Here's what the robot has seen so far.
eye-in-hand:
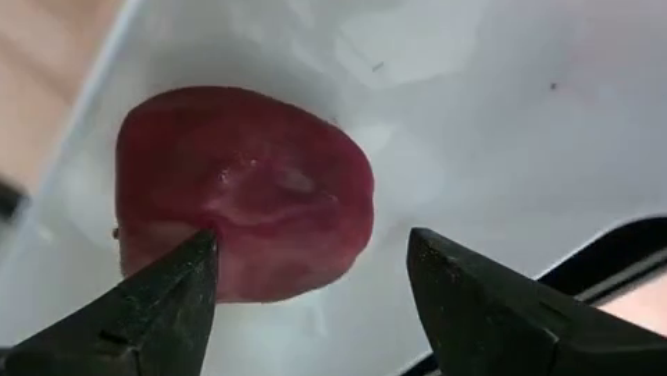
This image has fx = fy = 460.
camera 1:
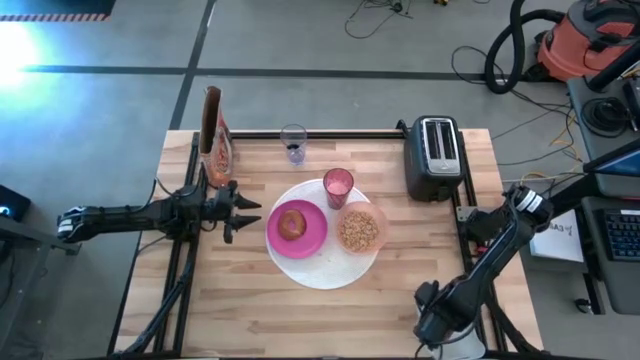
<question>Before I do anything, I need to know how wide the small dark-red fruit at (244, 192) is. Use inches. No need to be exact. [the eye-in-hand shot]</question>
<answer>approximately 3 inches</answer>
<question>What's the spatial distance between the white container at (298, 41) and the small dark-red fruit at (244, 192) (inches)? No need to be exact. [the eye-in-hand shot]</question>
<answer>approximately 2 inches</answer>
